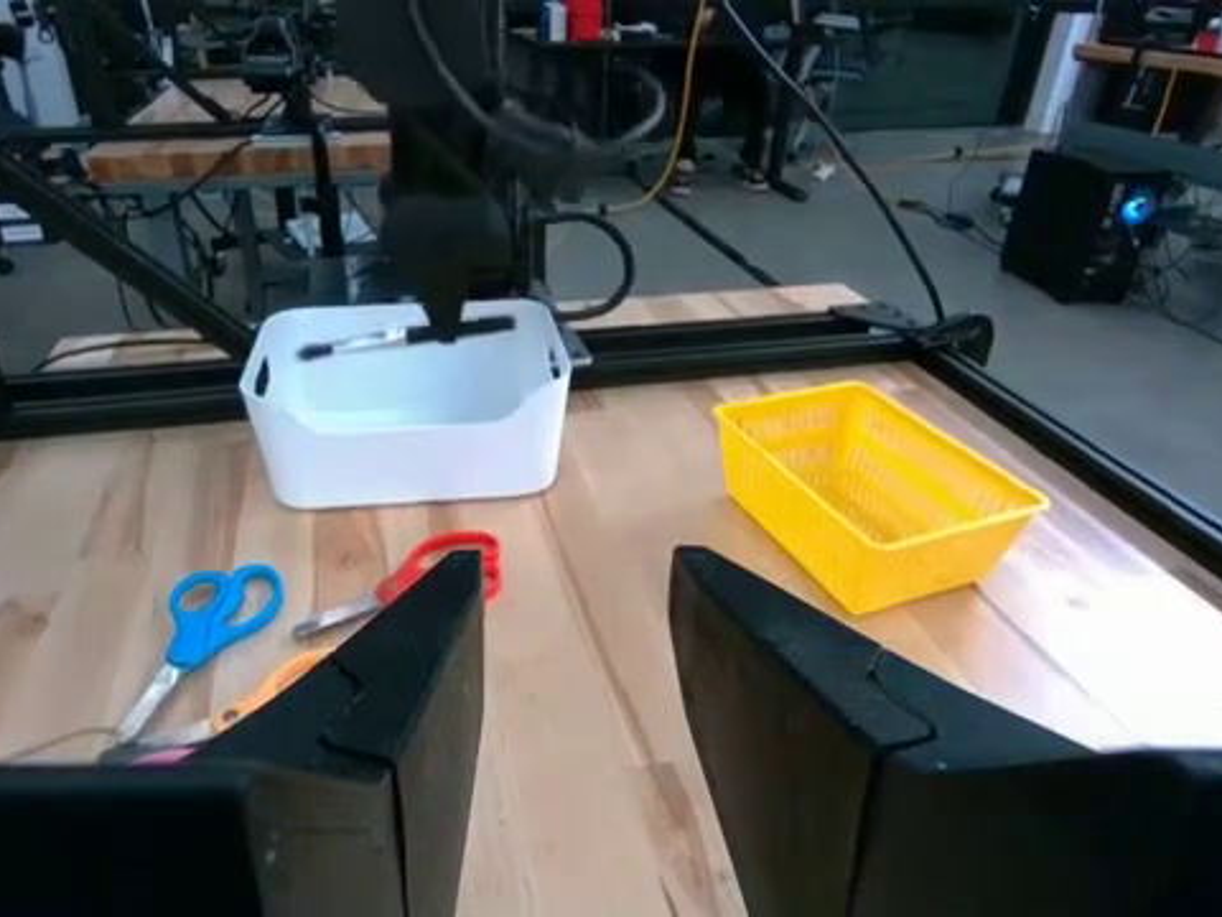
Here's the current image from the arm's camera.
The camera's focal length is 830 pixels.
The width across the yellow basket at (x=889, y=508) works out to 158mm.
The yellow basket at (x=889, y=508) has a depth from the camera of 499mm.
